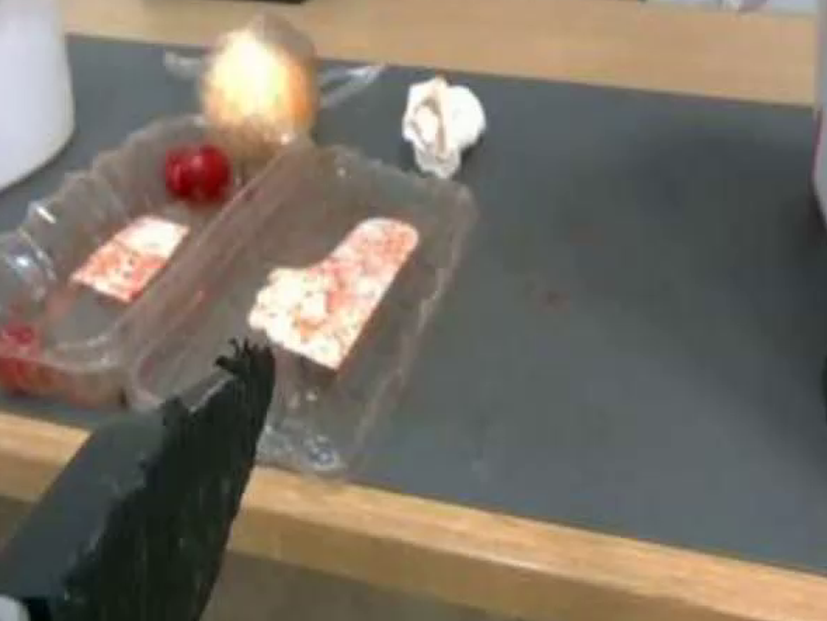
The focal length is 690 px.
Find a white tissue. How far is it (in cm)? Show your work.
Location: (444, 114)
Endpoints: (404, 114), (475, 141)
Apparent span = sqrt((475 - 404)^2 + (141 - 114)^2) = 76 px
Actual span: about 5.4 cm
Distance from the camera = focal length * actual span / apparent span = 690 * 5.4 / 76 = 49.0 cm
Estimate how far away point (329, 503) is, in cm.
28.3
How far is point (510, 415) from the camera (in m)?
0.317
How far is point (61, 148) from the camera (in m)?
0.476
